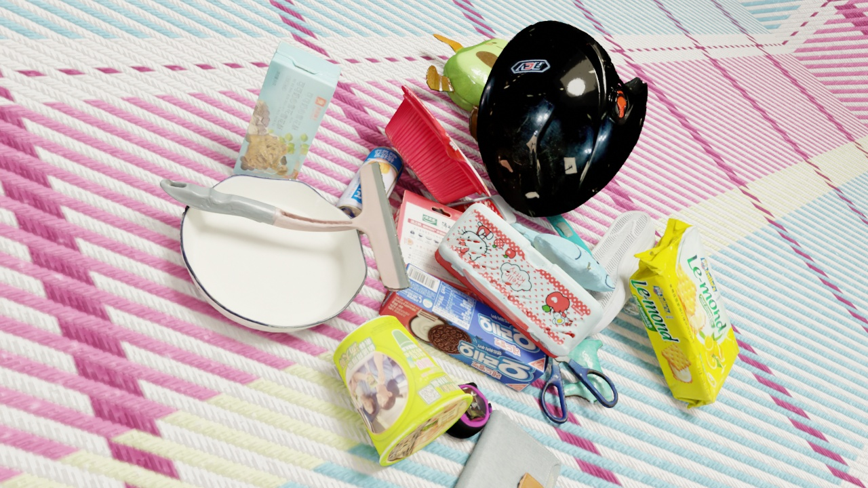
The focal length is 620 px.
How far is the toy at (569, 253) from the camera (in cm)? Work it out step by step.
Endpoints: (517, 222), (605, 292)
Real size ≈ 15.6 cm
Apparent size = sqrt((605 - 517)^2 + (292 - 222)^2) = 112 px
Depth = focal length * real size / apparent size = 620 * 15.6 / 112 = 86.4 cm
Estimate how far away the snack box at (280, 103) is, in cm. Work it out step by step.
Endpoints: (310, 52), (267, 177)
Real size ≈ 15.6 cm
Apparent size = sqrt((310 - 267)^2 + (177 - 52)^2) = 132 px
Depth = focal length * real size / apparent size = 620 * 15.6 / 132 = 73.3 cm
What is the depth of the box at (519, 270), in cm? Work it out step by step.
Endpoints: (453, 225), (586, 337)
Real size ≈ 20.7 cm
Apparent size = sqrt((586 - 453)^2 + (337 - 225)^2) = 174 px
Depth = focal length * real size / apparent size = 620 * 20.7 / 174 = 73.8 cm
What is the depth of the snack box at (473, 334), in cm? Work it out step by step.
Endpoints: (387, 293), (540, 376)
Real size ≈ 21.1 cm
Apparent size = sqrt((540 - 387)^2 + (376 - 293)^2) = 174 px
Depth = focal length * real size / apparent size = 620 * 21.1 / 174 = 75.2 cm
